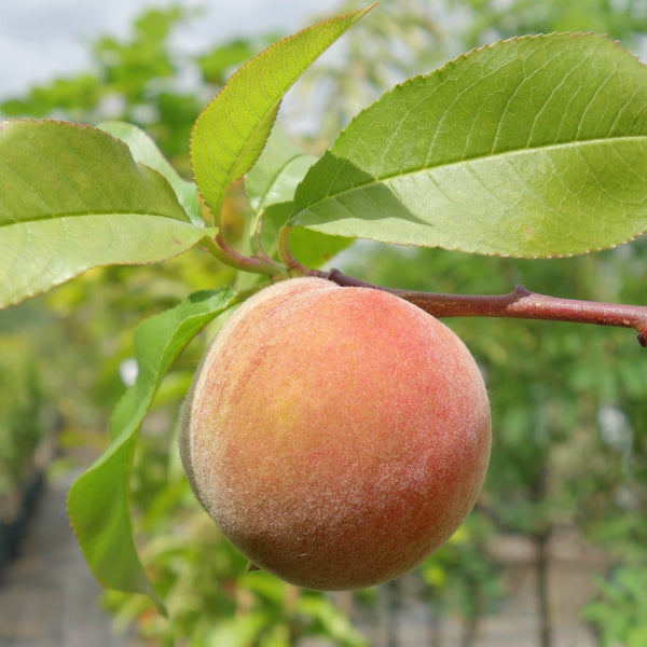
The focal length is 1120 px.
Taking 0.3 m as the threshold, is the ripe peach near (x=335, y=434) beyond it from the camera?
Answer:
Nope
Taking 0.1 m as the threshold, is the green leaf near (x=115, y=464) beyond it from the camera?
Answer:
Yep
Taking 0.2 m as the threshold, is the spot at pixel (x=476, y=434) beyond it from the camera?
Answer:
Yep
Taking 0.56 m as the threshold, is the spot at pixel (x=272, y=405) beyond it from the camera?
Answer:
Nope
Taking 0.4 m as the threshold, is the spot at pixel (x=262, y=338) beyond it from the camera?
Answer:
Nope
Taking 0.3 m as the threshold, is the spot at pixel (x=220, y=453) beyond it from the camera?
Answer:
Nope
